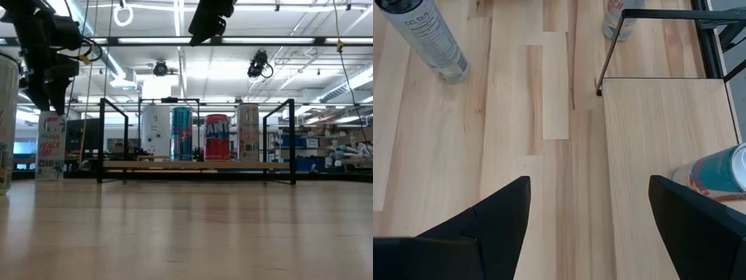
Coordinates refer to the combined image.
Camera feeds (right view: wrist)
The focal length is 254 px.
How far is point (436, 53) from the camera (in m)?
0.35
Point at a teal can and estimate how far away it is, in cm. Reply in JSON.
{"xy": [743, 175], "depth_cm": 22.2}
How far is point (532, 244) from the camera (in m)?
0.36
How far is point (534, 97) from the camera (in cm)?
42.5
